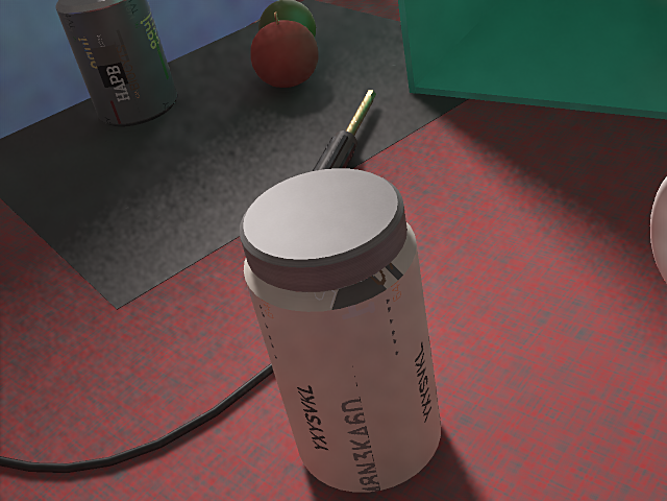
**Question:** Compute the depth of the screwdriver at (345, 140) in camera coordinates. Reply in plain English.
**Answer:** Seen from the camera, the screwdriver at (345, 140) lies at a depth of 0.563 m.

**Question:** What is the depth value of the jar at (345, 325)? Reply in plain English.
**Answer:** Seen from the camera, the jar at (345, 325) lies at a depth of 0.280 m.

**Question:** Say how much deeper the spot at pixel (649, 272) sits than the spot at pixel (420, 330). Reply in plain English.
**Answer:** Along the optical axis, the spot at pixel (649, 272) is offset behind the spot at pixel (420, 330) by 0.118 m.

